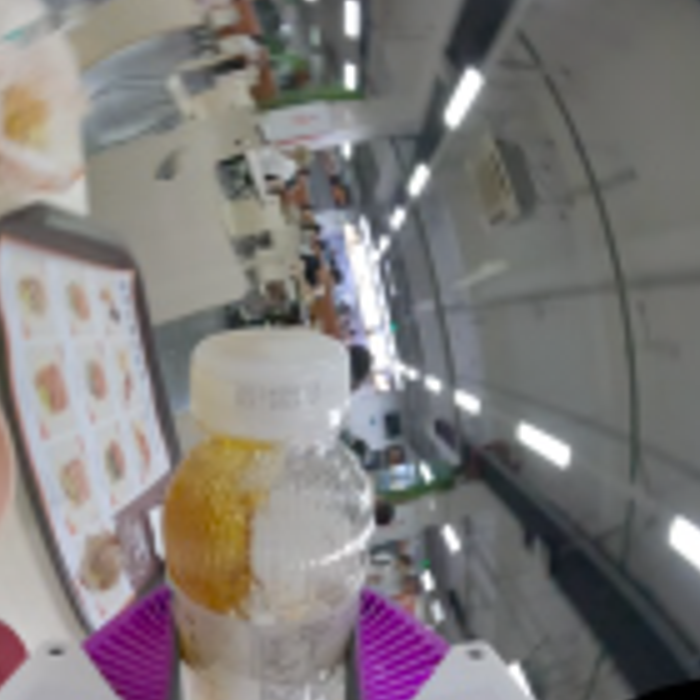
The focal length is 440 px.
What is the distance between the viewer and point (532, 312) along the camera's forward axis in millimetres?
5042

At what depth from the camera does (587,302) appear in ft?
13.006

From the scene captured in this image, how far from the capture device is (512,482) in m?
5.770

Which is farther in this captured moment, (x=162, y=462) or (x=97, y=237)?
(x=162, y=462)

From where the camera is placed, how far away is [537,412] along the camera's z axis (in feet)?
17.233

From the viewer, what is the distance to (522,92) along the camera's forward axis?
3.817 meters

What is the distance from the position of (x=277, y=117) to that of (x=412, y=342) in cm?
452.6

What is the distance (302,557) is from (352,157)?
8.299m

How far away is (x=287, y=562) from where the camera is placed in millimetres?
84

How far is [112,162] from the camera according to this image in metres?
0.647

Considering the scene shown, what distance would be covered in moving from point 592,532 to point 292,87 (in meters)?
7.708

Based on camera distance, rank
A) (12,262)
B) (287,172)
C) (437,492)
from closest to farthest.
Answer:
(12,262) < (287,172) < (437,492)

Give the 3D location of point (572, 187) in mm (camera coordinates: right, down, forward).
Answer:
(2272, -1681, 3701)

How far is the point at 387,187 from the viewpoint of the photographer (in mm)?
7665

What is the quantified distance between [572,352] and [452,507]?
3.795 metres

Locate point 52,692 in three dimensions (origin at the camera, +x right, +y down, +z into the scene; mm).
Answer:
(-59, 70, 52)

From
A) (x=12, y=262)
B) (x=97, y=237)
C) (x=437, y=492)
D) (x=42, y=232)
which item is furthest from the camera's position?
(x=437, y=492)

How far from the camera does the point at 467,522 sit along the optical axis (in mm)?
7046

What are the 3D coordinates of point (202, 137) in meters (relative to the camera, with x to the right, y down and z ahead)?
(-0.244, -0.396, 0.694)

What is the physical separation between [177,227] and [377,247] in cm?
729.1

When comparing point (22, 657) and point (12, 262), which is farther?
point (12, 262)

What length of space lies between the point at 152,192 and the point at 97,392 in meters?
0.440

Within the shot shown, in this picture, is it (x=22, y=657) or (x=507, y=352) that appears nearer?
(x=22, y=657)
